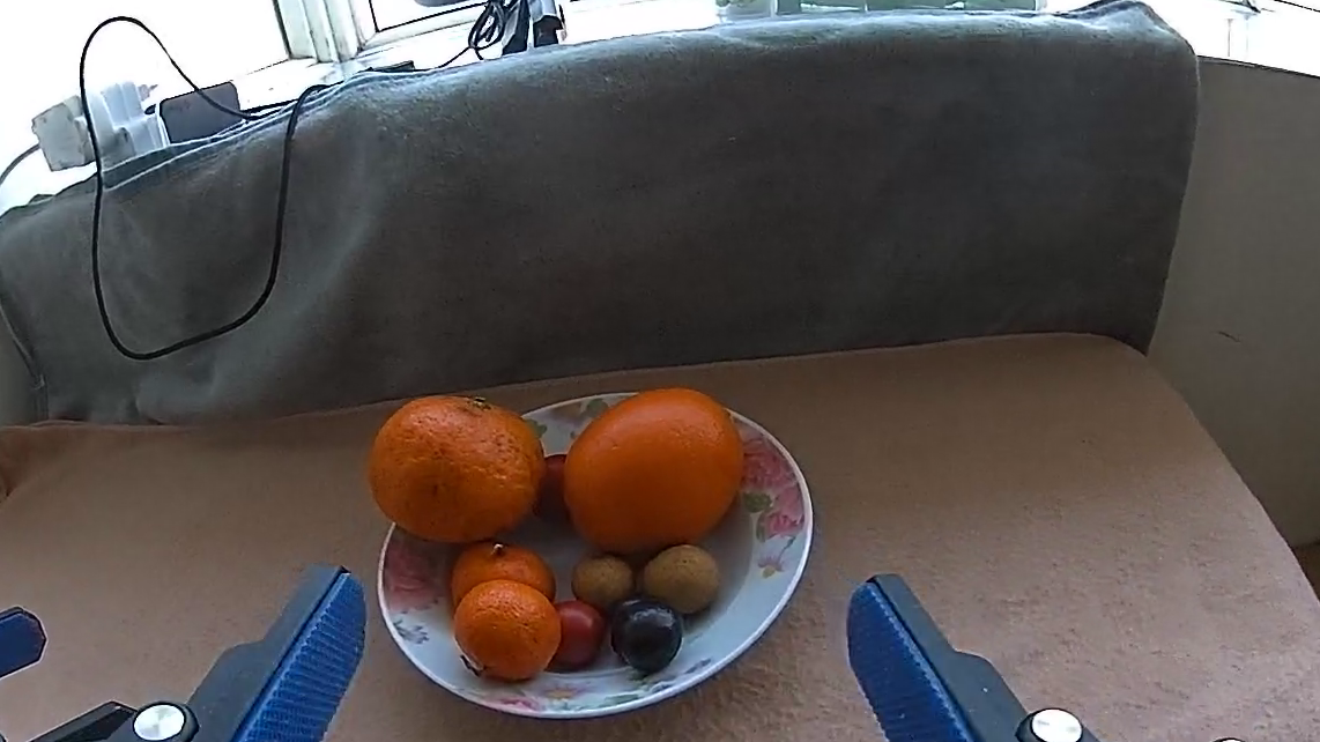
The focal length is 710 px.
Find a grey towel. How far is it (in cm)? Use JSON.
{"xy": [598, 180], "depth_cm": 32.9}
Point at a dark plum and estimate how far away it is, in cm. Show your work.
Position in the image: (646, 633)
Opposite edges: (610, 636), (683, 636)
Size in the image = 683 − 610 = 73 px
True size ≈ 2.5 cm
Distance = focal length × true size ÷ size in the image = 710 × 2.5 ÷ 73 = 24.3 cm
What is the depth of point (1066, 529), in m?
0.254
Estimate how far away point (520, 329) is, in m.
0.377
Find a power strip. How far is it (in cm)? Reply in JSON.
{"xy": [101, 117], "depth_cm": 36.4}
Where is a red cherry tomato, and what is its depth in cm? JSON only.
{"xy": [580, 633], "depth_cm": 25.1}
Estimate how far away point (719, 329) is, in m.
0.376
